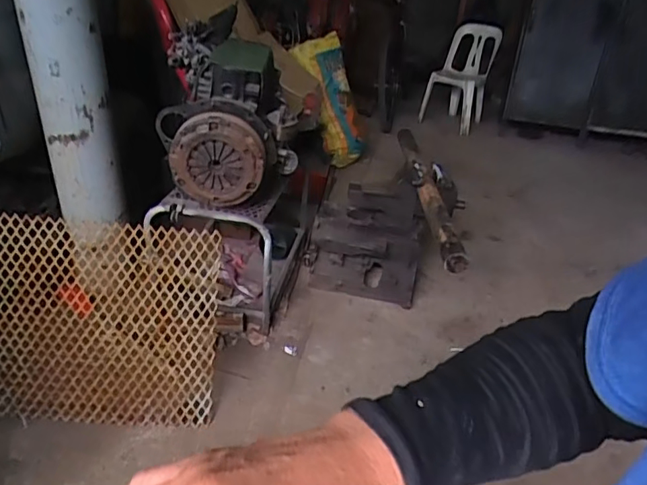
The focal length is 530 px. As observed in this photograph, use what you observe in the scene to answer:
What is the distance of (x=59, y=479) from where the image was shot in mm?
1501

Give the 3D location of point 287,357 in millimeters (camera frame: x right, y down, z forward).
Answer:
(-133, 422, 1954)

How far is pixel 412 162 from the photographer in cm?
220.3

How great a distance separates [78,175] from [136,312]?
0.613 metres

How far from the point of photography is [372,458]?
0.807 ft

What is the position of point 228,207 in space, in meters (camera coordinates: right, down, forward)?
(-0.323, -0.120, 1.797)

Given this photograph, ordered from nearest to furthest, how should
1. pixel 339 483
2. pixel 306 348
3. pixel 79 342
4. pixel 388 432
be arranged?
pixel 339 483 → pixel 388 432 → pixel 79 342 → pixel 306 348

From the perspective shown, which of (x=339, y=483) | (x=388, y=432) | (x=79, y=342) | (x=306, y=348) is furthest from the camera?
(x=306, y=348)

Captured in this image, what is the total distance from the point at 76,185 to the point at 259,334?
858mm

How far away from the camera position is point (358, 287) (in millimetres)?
2290

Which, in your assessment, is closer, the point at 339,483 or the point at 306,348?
the point at 339,483

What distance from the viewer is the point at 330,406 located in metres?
1.706

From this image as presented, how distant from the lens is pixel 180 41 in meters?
1.899

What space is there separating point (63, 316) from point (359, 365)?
38.97 inches

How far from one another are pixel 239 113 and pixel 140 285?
0.600 metres

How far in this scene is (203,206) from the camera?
1807 mm

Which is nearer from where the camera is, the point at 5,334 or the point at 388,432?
the point at 388,432

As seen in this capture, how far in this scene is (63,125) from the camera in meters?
1.770

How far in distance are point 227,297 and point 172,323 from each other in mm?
513

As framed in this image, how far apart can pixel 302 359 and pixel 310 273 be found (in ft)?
1.481

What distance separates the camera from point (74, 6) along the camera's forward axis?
1.623 metres

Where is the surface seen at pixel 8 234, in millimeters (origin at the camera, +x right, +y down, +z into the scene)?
(-914, -24, 1539)

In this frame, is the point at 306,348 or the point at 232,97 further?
the point at 306,348
